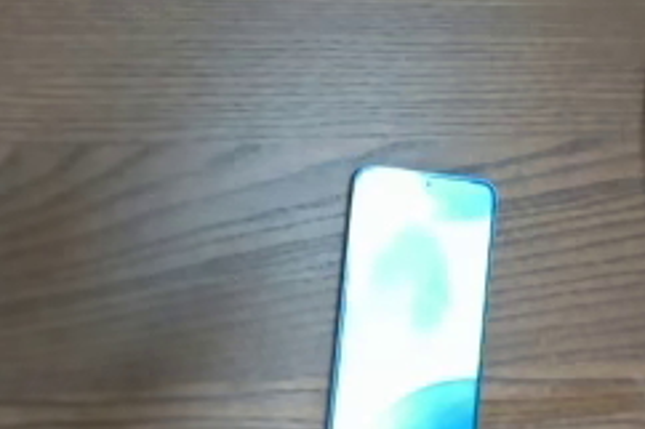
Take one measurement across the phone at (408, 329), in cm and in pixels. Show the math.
Actual span ≈ 7.6 cm
Opposite edges: (339, 323), (485, 336)
Span in pixels = √((485 − 339)² + (336 − 323)²) = 147 px
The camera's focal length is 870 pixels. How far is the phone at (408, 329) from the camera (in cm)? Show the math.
Distance from the camera = focal length × actual span / span in pixels = 870 × 7.6 / 147 = 45.0 cm
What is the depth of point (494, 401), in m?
0.451
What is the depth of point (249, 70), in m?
0.449
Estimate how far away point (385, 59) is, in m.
0.461
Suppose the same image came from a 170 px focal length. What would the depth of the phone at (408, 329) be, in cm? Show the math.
Distance from the camera = focal length × actual span / span in pixels = 170 × 7.6 / 147 = 8.8 cm
